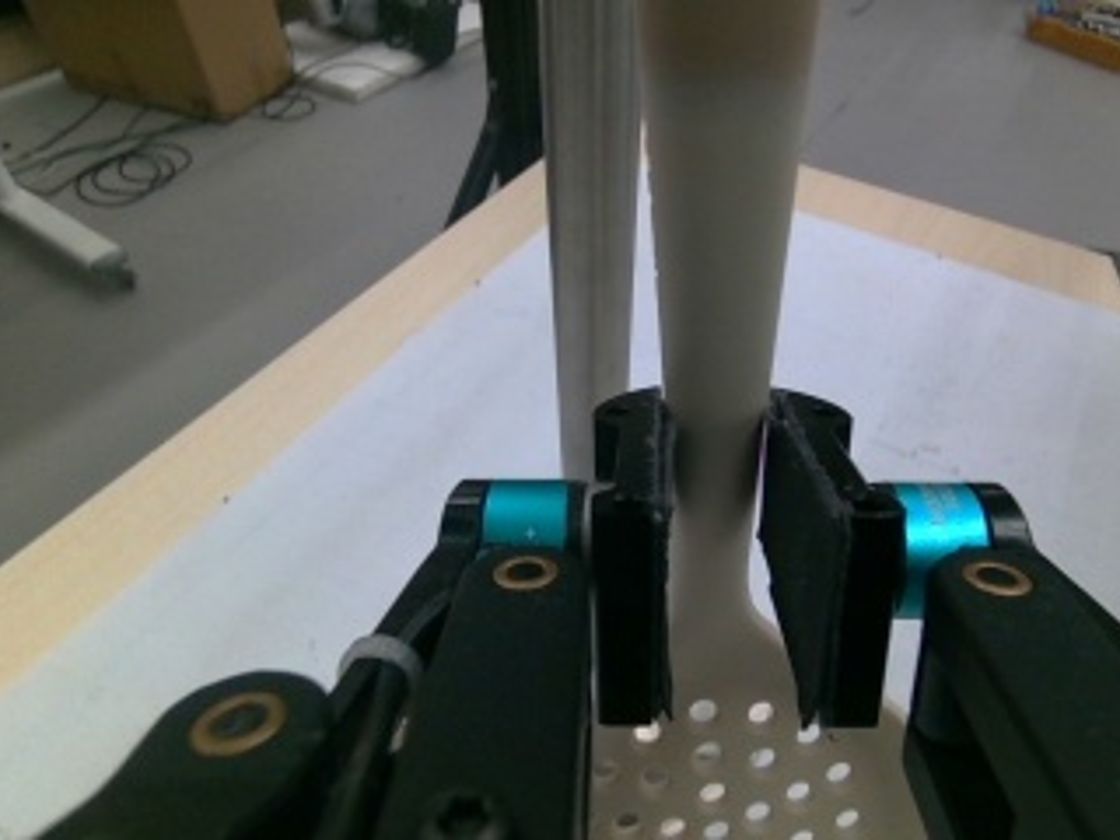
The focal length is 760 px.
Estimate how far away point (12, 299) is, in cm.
139.8
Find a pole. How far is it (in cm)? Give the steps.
Pixel: (589, 211)
Opposite edges: (551, 241), (635, 241)
Apparent size = 635 - 551 = 84 px
Real size ≈ 1.8 cm
Distance from the camera = focal length · real size / apparent size = 760 · 1.8 / 84 = 16.3 cm
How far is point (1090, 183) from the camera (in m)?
1.93
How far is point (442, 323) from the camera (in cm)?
46.3
